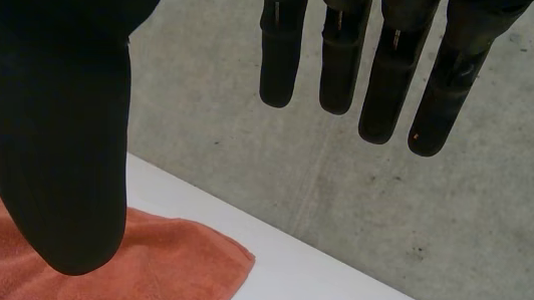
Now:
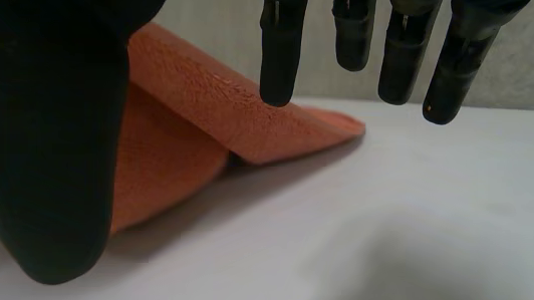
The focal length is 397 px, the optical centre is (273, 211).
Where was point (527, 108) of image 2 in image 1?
[390, 284]
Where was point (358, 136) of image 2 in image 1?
[244, 272]
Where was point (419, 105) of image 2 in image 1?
[310, 249]
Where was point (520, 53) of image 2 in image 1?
[395, 240]
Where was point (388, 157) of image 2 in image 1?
out of view
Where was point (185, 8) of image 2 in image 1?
[145, 79]
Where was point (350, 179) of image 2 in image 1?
out of view
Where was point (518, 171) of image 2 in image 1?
out of view
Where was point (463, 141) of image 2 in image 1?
out of view
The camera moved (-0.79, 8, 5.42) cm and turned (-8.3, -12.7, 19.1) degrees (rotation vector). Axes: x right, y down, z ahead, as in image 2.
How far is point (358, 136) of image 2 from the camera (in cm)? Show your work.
In image 1: (244, 272)
Lens distortion: small
Corrected for the turn = (244, 272) rotated by (8.3, 12.7, -19.1) degrees = (343, 207)
Parallax in y = 207 - 136 = 71 px
Pixels from centre = 207 - 211 = -4 px
Depth = (focal length * move down - pixels from centre * move ahead) / parallax = (397 * 8 - (-4) * 5.42) / 71 = (3176 - (-21.68)) / 71 = 3197.68 / 71 = 45.0 cm
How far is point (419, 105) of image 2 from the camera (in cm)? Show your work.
In image 1: (310, 249)
Lens distortion: small
Corrected for the turn = (310, 249) rotated by (8.3, 12.7, -19.1) degrees = (402, 163)
Parallax in y = 163 - 105 = 58 px
Pixels from centre = 163 - 211 = -48 px
Depth = (focal length * move down - pixels from centre * move ahead) / parallax = (397 * 8 - (-48) * 5.42) / 58 = (3176 - (-260.16)) / 58 = 3436.16 / 58 = 59.2 cm
